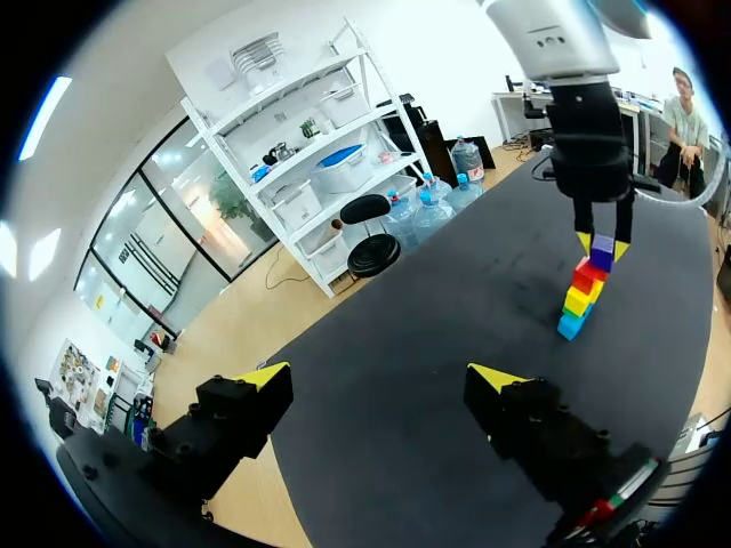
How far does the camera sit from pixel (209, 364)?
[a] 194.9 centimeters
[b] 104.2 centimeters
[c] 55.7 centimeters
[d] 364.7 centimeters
a
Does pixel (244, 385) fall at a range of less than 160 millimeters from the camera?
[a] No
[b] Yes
b
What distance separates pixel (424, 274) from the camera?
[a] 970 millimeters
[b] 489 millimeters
b
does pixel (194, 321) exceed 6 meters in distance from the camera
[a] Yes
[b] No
b
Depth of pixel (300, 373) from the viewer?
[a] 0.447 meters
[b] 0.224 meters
a
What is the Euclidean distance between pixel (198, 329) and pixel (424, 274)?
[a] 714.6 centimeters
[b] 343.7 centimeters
b
